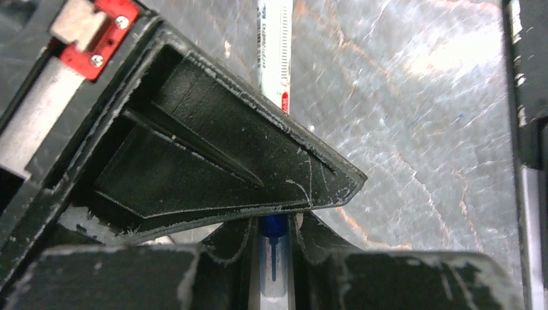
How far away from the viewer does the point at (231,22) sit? 24.6 cm
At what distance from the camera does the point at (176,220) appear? 9.6 cm
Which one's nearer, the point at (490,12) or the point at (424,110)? the point at (490,12)
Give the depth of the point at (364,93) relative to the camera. 24.7 cm
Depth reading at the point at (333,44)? 23.5 cm
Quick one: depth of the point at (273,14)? 12.4 cm
